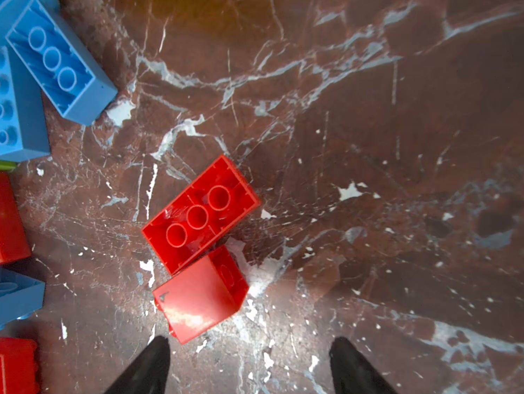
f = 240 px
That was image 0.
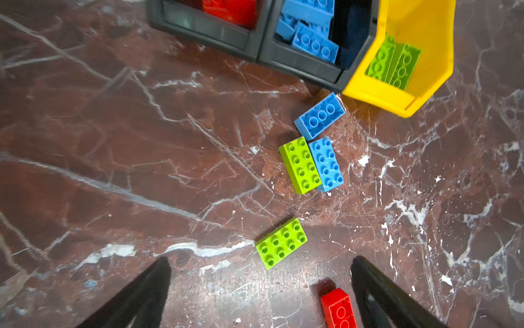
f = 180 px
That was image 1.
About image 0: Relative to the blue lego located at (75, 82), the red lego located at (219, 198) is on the right in the image.
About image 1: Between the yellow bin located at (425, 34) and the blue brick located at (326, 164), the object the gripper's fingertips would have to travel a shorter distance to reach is the blue brick.
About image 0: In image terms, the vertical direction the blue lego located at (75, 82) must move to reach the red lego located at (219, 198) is down.
